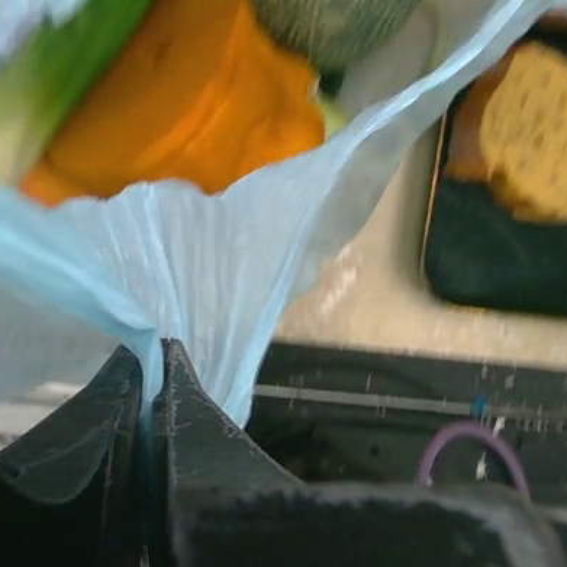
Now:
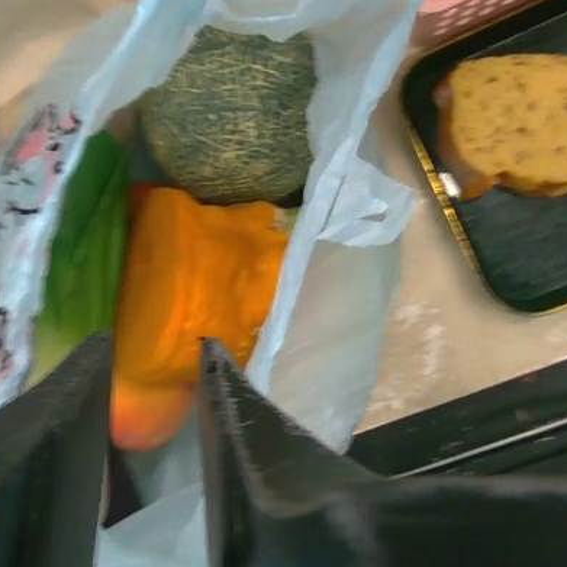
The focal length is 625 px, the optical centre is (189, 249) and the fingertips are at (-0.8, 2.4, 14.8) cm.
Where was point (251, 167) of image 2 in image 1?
[323, 15]
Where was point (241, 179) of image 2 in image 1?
[304, 21]
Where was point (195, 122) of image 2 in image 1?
out of view
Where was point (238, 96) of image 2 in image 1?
out of view
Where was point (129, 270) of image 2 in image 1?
[129, 52]
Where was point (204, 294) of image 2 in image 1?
[222, 123]
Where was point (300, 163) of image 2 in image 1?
[366, 46]
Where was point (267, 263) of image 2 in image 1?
[288, 130]
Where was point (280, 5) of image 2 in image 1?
out of view
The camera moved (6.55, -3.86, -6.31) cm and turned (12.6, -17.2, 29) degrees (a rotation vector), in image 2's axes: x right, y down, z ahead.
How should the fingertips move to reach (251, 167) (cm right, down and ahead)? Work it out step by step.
Match in image 1: (323, 15)
Lens distortion: small
With the camera's turn undone = (323, 15) rotated by (-12.6, 17.2, -29) degrees = (409, 62)
Parallax in x = 409 - 251 = 158 px
Pixels from centre = 409 - 189 = 220 px
Depth = (focal length · move right - pixels from centre · move ahead) / parallax = (625 · 6.55 - 220 · (-6.31)) / 158 = (4093.75 - (-1388.2)) / 158 = 5481.95 / 158 = 34.7 cm
Right of the camera = (x - centre x) · depth / focal length = (251 - 189) · 34.7 / 625 = 3.4 cm
Down from the camera = (y - centre y) · depth / focal length = (167 - 249) · 34.7 / 625 = -4.6 cm
From the fingertips = (right, down, depth) - fingertips = (3.4, -4.6, 34.7) - (-0.8, 2.4, 14.8) = (4.2, -7.0, 19.9) cm
Between the fingers? no
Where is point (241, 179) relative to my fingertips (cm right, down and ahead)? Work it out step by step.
Match in image 1: (304, 21)
Lens distortion: small
With the camera's turn undone = (304, 21) rotated by (-12.6, 17.2, -29) degrees = (395, 78)
Parallax in x = 395 - 241 = 154 px
Pixels from centre = 395 - 189 = 206 px
Depth = (focal length · move right - pixels from centre · move ahead) / parallax = (625 · 6.55 - 206 · (-6.31)) / 154 = (4093.75 - (-1299.86)) / 154 = 5393.61 / 154 = 35.0 cm
Right of the camera = (x - centre x) · depth / focal length = (241 - 189) · 35.0 / 625 = 2.9 cm
Down from the camera = (y - centre y) · depth / focal length = (179 - 249) · 35.0 / 625 = -3.9 cm
From the fingertips = (right, down, depth) - fingertips = (2.9, -3.9, 35.0) - (-0.8, 2.4, 14.8) = (3.7, -6.3, 20.2) cm
Between the fingers? no
